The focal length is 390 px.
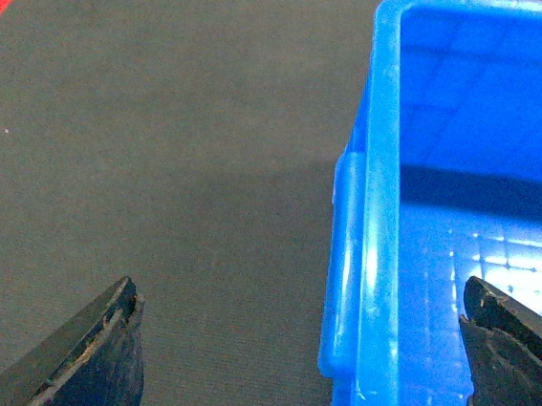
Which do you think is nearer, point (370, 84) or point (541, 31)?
point (370, 84)

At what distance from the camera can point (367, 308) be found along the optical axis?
0.448 ft

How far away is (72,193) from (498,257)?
376 millimetres

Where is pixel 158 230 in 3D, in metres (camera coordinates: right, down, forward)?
(-0.098, 0.024, 0.333)

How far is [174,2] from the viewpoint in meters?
0.501

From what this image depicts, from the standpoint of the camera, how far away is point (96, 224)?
336mm

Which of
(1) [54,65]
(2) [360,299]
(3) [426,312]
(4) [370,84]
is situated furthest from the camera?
(1) [54,65]

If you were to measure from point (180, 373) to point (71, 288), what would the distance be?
0.114 meters

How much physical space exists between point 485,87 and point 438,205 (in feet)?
0.369

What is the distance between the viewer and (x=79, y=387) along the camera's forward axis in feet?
0.238

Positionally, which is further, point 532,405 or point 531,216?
point 531,216

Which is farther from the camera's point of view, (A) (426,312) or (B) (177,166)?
(B) (177,166)

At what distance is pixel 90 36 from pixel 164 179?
0.239 meters

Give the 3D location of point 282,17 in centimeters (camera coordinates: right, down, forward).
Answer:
(1.4, -23.5, 48.8)

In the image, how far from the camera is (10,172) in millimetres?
363

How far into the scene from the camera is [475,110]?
0.279 metres

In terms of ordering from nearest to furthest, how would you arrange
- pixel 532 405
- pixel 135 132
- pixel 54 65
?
pixel 532 405 → pixel 135 132 → pixel 54 65

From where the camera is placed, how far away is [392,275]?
143 mm

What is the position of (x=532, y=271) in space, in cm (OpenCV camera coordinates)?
(21.3, 5.6, 31.3)

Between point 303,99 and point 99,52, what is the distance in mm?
248

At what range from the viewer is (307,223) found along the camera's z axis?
1.110 ft

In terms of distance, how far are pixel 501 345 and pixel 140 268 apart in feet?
0.922

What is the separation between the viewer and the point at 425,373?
10.63 inches
